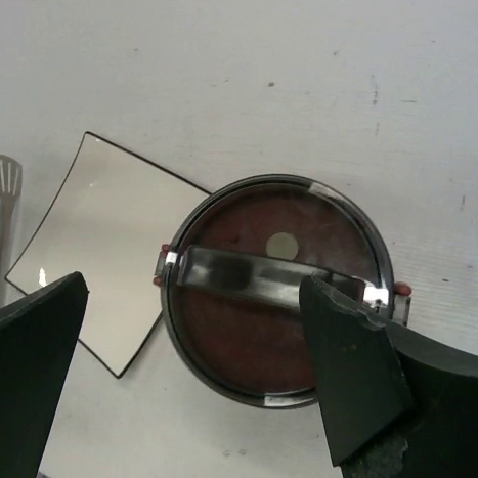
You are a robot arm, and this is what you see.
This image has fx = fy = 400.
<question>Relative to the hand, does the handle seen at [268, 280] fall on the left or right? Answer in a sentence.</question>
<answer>It's right for the handle seen at [268, 280].</answer>
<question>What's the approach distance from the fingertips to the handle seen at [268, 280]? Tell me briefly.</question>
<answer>3.7 cm.</answer>
